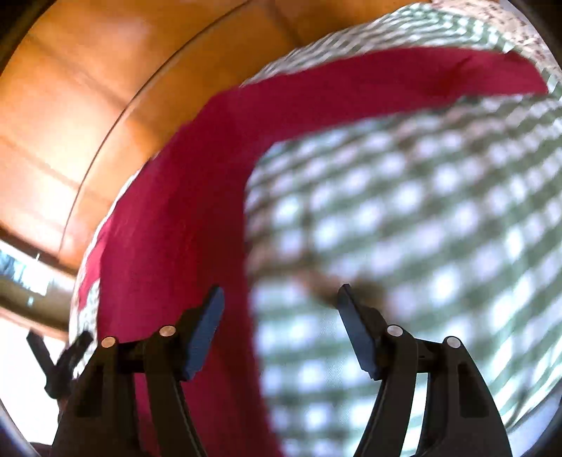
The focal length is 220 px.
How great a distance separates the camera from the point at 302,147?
0.190m

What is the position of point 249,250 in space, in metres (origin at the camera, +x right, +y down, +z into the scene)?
(-0.024, 0.011, 0.170)

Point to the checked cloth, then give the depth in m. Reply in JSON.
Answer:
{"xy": [422, 229], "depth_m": 0.108}

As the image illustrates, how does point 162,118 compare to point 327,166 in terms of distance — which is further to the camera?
point 162,118

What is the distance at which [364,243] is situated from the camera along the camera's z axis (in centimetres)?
12.5

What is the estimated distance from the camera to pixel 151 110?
15.67 inches

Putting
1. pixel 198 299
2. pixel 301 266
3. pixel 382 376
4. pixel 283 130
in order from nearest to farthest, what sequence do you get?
pixel 382 376 < pixel 301 266 < pixel 198 299 < pixel 283 130

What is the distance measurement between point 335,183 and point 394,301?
3.67 inches

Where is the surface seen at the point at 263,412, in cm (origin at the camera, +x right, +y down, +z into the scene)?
(-1.1, 12.2, 11.4)

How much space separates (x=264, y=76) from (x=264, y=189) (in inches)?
9.59

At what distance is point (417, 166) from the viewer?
124mm

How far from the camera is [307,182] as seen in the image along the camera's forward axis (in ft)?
0.554

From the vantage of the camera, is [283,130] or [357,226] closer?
[357,226]

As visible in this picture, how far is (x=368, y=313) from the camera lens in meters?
0.087

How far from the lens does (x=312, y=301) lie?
13.0 centimetres

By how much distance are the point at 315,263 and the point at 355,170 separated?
0.075 meters

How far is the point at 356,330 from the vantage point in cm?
8.6

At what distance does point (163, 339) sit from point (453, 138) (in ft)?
0.717
